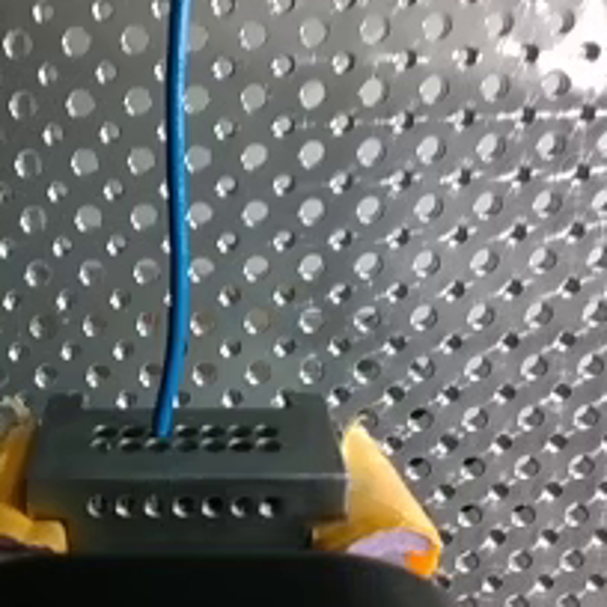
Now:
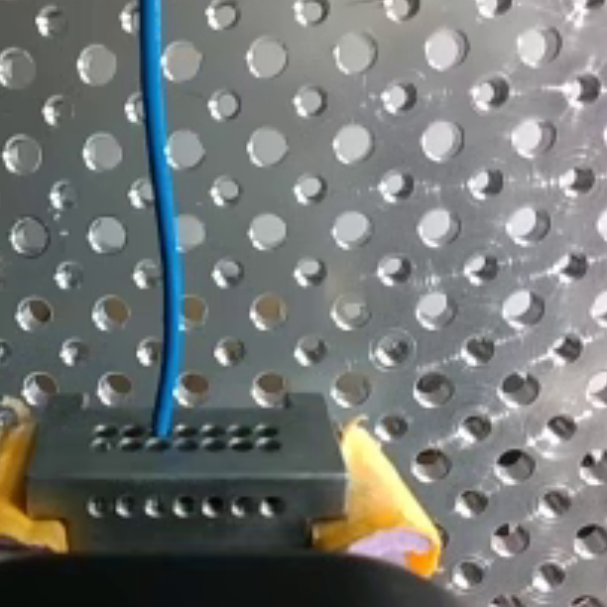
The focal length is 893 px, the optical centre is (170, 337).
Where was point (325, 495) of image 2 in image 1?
moved
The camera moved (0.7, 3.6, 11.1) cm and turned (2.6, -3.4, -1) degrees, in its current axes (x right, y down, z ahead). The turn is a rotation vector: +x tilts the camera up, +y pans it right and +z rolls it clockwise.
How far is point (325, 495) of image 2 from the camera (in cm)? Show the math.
Same point in image 1: it moved, so can't triangulate
Depth ≈ 12.1 cm
